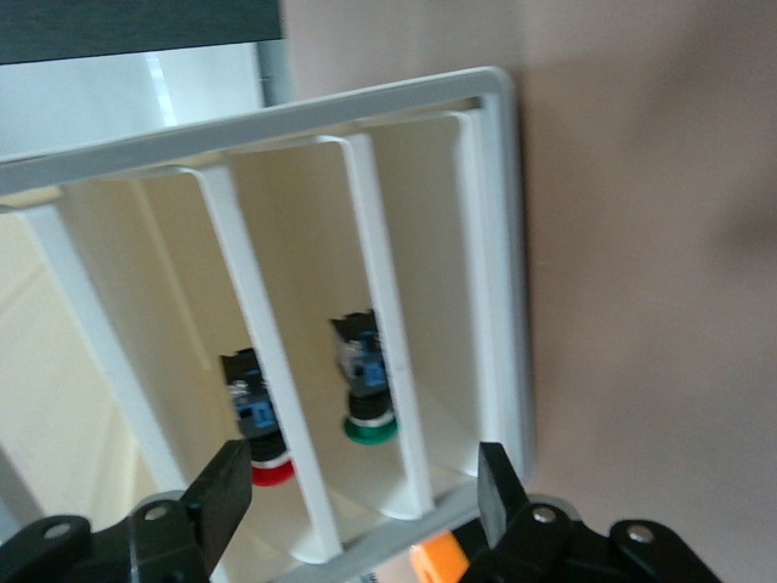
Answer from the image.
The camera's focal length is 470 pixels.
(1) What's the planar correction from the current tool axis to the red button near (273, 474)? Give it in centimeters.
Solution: 6 cm to the left, 5 cm down
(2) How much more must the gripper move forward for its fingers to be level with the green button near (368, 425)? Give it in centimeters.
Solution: 12 cm
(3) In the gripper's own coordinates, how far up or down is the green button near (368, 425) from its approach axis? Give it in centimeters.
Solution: 3 cm down
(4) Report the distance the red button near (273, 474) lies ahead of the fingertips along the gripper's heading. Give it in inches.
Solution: 4 in
